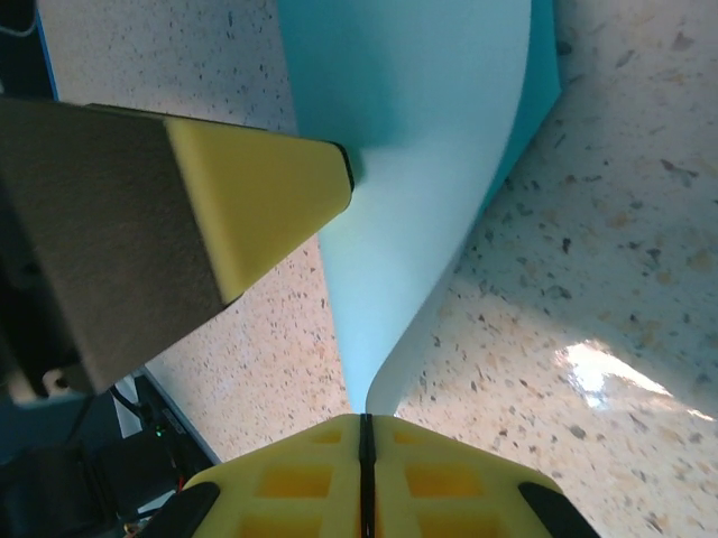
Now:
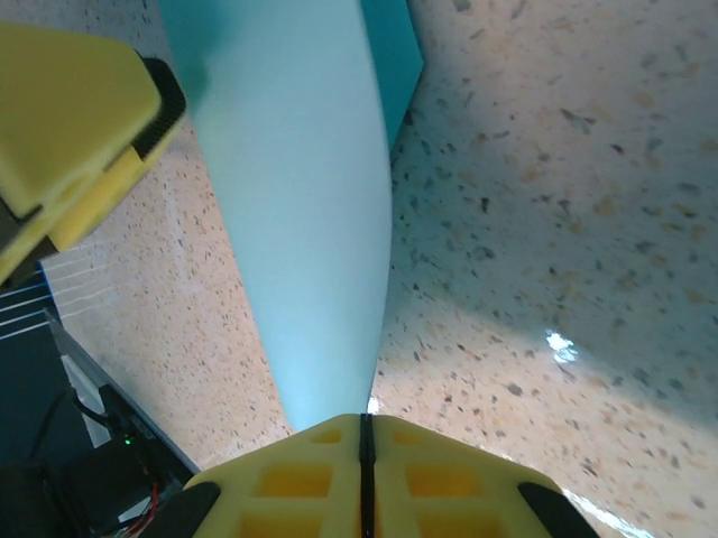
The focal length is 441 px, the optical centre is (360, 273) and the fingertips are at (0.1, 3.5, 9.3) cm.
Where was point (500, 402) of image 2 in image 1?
[560, 443]
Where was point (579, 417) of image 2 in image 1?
[647, 469]
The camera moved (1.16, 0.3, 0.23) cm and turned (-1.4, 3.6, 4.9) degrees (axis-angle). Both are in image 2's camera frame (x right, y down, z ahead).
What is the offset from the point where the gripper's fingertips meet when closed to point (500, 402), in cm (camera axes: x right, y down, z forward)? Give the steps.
Match in image 1: (560, 443)
Lens distortion: small
Corrected for the turn = (560, 443) rotated by (1.4, -3.6, -4.9) degrees = (539, 411)
Disparity in x = 539 - 500 = 39 px
Pixels from centre = 539 - 360 = 179 px
Depth = (focal length * move right - pixels from centre * move ahead) / disparity = (441 * 1.16 - 179 * 0.23) / 39 = (511.56 - 41.17) / 39 = 470.39 / 39 = 12.1 cm
Right of the camera = (x - centre x) * depth / focal length = (500 - 360) * 12.1 / 441 = 3.8 cm
Down from the camera = (y - centre y) * depth / focal length = (402 - 273) * 12.1 / 441 = 3.5 cm
From the fingertips = (right, down, depth) - fingertips = (3.8, 3.5, 12.1) - (0.1, 3.5, 9.3) = (3.7, 0.0, 2.8) cm
Would the fingertips close on that exact spot? no
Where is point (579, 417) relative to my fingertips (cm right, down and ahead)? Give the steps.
Match in image 1: (647, 469)
Lens distortion: small
Corrected for the turn = (647, 469) rotated by (1.4, -3.6, -4.9) degrees = (621, 426)
Disparity in x = 621 - 579 = 42 px
Pixels from centre = 621 - 360 = 261 px
Depth = (focal length * move right - pixels from centre * move ahead) / disparity = (441 * 1.16 - 261 * 0.23) / 42 = (511.56 - 60.03) / 42 = 451.53 / 42 = 10.8 cm
Right of the camera = (x - centre x) * depth / focal length = (579 - 360) * 10.8 / 441 = 5.4 cm
Down from the camera = (y - centre y) * depth / focal length = (417 - 273) * 10.8 / 441 = 3.5 cm
From the fingertips = (right, down, depth) - fingertips = (5.4, 3.5, 10.8) - (0.1, 3.5, 9.3) = (5.3, 0.0, 1.5) cm
Would the fingertips close on that exact spot? no
